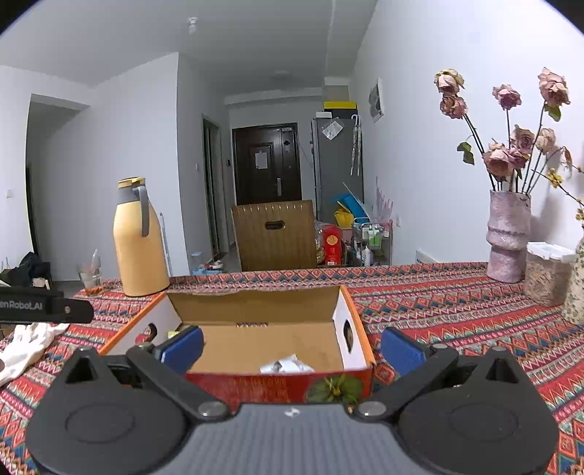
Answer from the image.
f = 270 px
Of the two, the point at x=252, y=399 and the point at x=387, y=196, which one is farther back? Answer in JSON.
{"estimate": "point at x=387, y=196"}
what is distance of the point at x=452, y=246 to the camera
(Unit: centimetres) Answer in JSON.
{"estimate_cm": 114}
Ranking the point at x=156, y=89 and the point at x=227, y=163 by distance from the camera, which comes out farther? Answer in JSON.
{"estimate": "point at x=227, y=163"}
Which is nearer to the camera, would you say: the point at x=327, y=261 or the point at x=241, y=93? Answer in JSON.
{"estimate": "point at x=327, y=261"}
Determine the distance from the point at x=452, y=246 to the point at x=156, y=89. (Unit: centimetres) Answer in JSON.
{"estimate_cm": 320}
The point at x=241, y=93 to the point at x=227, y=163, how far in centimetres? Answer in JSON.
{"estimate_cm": 130}
